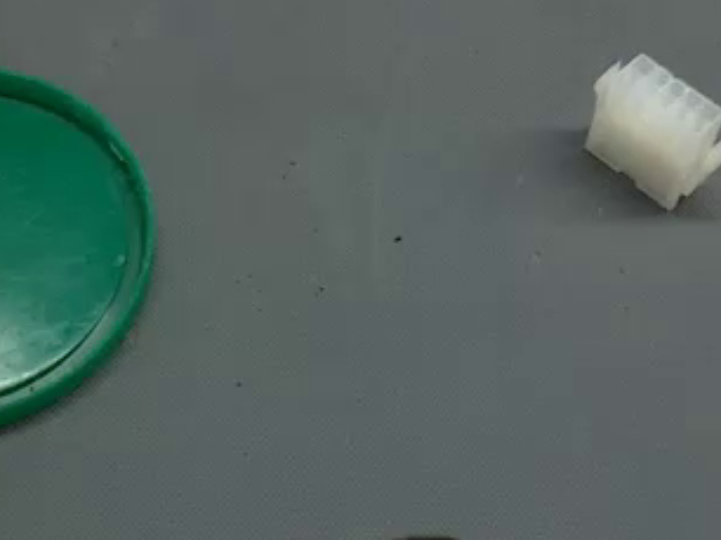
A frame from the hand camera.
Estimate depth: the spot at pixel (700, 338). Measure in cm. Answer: Close to 29.2cm.
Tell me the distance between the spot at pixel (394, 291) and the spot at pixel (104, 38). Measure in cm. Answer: It comes to 9.3cm.
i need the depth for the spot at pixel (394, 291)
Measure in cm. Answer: 29.4cm.
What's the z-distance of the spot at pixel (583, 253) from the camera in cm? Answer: 30.2cm or so.
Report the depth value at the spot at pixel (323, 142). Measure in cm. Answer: Approximately 31.4cm.
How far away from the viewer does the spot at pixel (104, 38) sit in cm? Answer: I'd say 32.6cm.
